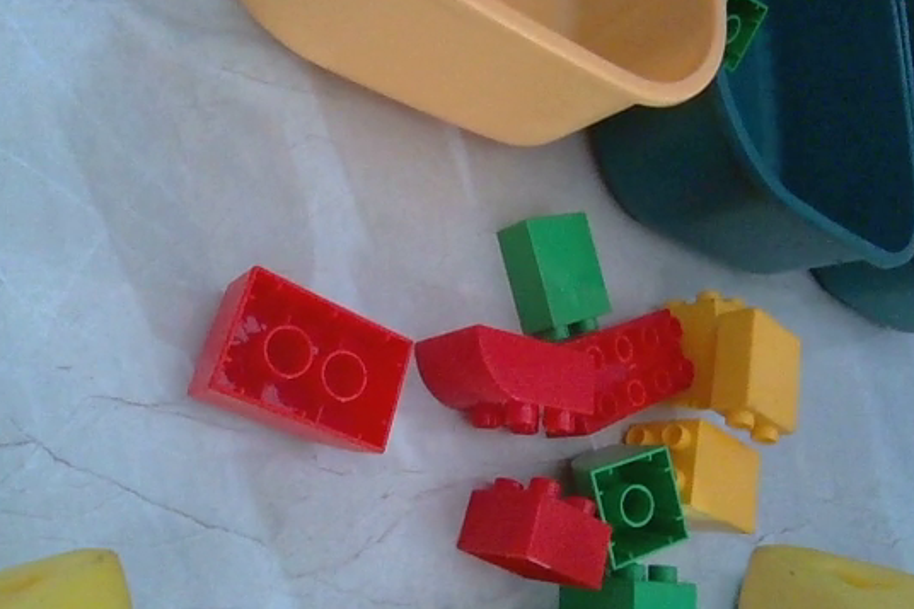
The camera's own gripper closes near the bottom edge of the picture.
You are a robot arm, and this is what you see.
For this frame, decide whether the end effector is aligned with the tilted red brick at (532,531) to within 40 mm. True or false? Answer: False.
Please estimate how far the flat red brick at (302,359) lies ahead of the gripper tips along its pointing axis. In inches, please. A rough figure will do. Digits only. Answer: 3
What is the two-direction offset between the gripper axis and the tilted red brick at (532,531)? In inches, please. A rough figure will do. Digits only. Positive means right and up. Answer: [1, -2]
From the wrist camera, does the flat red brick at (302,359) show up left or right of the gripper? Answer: left
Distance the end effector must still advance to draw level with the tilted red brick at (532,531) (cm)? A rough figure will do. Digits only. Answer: 7
